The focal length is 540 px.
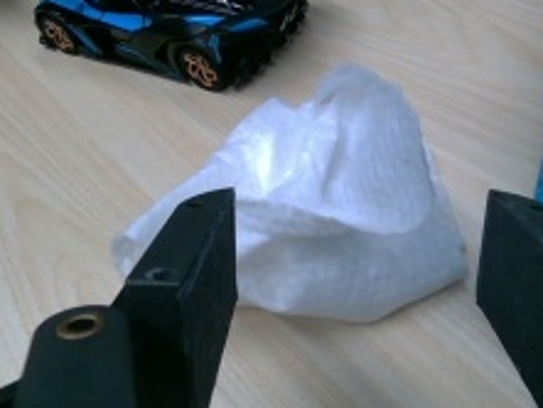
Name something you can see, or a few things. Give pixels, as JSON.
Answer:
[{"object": "crumpled wipe", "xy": [328, 205]}]

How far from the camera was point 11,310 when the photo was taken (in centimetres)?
18.1

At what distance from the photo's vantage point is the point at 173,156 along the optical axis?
209 mm

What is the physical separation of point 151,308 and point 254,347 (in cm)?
8.9

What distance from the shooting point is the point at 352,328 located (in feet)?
0.492

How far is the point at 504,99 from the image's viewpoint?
0.621ft

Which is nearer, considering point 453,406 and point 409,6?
point 453,406

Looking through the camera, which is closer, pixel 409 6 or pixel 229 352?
pixel 229 352

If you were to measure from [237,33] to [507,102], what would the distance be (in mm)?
107

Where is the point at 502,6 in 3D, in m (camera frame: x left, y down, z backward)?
(-0.100, -0.086, -0.223)

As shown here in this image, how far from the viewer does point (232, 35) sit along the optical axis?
8.33 inches

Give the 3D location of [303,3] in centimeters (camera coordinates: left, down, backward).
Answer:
(-1.5, -8.9, -23.5)

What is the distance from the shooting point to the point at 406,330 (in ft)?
0.479

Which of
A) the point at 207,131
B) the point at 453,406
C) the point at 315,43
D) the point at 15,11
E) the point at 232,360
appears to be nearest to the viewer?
the point at 453,406

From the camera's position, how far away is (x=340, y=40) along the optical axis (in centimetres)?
23.2

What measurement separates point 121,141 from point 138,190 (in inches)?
1.19

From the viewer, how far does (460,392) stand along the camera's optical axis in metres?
0.133

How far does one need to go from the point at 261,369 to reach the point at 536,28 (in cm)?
17.3
